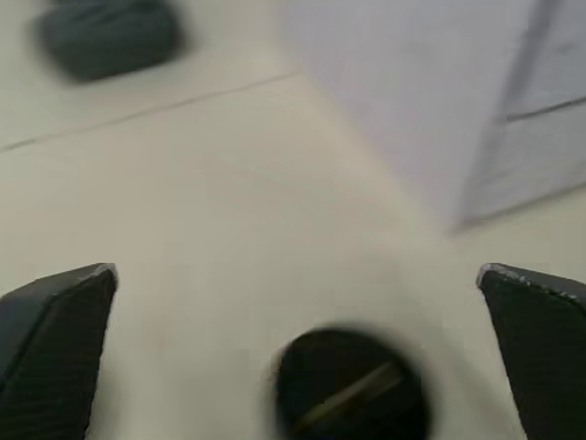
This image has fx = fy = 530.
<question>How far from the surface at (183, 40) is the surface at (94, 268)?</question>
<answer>The distance is about 311 millimeters.</answer>
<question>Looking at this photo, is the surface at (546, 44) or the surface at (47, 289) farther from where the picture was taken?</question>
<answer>The surface at (546, 44) sits farther back.</answer>
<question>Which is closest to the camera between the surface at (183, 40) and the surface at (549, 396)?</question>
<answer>That's the surface at (549, 396).</answer>
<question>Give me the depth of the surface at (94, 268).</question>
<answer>Roughly 90 millimeters from the viewpoint.</answer>
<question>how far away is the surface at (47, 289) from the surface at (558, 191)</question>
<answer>I get 248 millimeters.</answer>
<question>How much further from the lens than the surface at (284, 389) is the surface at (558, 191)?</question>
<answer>Roughly 97 millimeters farther from the camera.</answer>
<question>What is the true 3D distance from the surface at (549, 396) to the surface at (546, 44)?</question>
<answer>They're about 146 millimeters apart.</answer>
